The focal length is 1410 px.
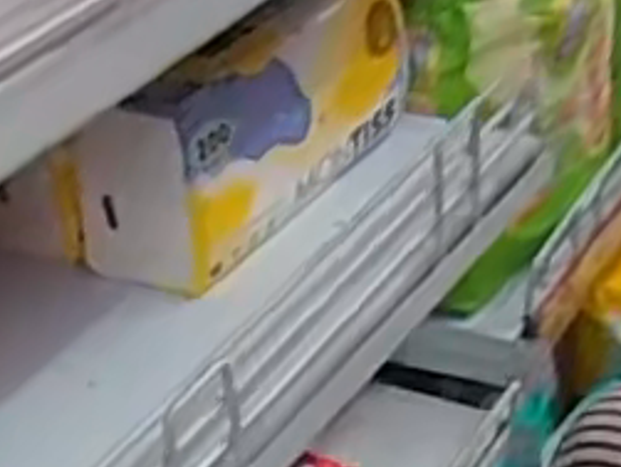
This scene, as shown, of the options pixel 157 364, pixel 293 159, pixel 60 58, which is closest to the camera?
pixel 60 58

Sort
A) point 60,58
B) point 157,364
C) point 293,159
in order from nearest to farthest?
point 60,58 < point 157,364 < point 293,159

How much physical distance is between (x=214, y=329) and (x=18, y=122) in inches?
9.75

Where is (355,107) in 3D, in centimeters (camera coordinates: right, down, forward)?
(2.2, -6.5, 73.8)

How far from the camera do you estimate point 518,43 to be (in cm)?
81.7

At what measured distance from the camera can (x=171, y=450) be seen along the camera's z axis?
519 millimetres

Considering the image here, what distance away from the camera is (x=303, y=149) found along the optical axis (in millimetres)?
702

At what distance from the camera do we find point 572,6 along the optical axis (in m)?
0.86

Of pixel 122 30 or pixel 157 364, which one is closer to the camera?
pixel 122 30

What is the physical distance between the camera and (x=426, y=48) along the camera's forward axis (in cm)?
79.9

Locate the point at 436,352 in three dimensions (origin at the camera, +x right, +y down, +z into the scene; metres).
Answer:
(0.079, 0.075, 0.900)

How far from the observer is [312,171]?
716 millimetres

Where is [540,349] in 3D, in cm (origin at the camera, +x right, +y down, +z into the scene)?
(14.0, 7.2, 88.4)

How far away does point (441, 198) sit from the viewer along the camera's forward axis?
2.303ft

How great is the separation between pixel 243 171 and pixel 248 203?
0.71 inches

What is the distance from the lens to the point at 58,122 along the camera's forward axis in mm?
409

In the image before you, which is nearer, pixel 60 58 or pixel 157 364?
pixel 60 58

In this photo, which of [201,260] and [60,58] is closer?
[60,58]

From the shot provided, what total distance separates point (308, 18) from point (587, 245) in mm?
369

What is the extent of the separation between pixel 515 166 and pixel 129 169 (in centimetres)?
22.5

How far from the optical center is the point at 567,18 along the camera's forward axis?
856mm

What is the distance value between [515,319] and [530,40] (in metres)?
0.19

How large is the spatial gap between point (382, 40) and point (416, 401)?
259mm
